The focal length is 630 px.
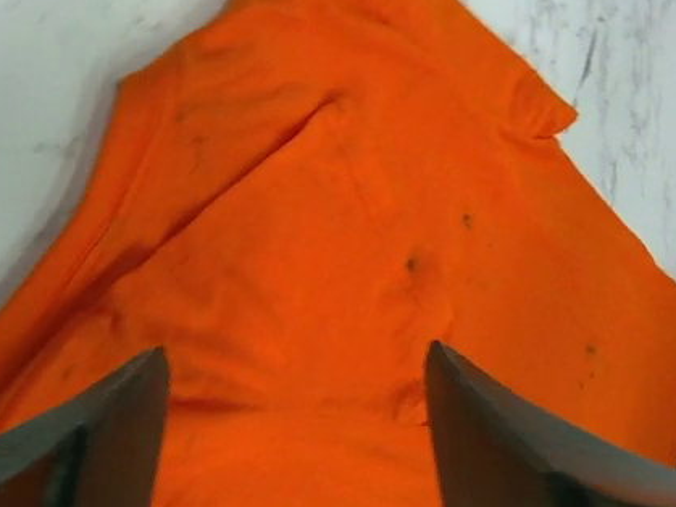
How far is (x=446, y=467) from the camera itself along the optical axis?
13.0 cm

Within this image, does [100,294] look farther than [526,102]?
No

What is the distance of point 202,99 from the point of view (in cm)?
26.9

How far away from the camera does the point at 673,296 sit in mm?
592

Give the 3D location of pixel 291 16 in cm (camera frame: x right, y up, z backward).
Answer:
(-2.2, 10.8, -29.3)

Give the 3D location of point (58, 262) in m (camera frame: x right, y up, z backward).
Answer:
(-0.106, -0.003, -0.235)

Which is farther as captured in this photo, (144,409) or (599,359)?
(599,359)

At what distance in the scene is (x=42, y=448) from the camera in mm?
83

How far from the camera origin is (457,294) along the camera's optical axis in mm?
394

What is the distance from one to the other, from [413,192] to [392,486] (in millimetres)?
170

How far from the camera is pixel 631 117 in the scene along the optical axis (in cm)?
53.1

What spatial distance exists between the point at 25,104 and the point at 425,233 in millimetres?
221

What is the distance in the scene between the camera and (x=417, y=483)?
1.242 ft

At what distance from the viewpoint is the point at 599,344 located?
511 mm

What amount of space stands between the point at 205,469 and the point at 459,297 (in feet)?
0.625

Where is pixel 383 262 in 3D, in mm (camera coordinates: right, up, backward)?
(24, -5, -349)

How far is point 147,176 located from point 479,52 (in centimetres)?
21.9

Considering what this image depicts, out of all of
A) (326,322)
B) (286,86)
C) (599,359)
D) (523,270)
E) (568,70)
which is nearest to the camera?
(286,86)

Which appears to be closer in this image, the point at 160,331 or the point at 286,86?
the point at 160,331

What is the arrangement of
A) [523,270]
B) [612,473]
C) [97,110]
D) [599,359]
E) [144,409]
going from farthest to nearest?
[599,359], [523,270], [97,110], [144,409], [612,473]

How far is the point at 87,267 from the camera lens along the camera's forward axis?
24.3 centimetres

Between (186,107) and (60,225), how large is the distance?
0.232ft

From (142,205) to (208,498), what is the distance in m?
0.136
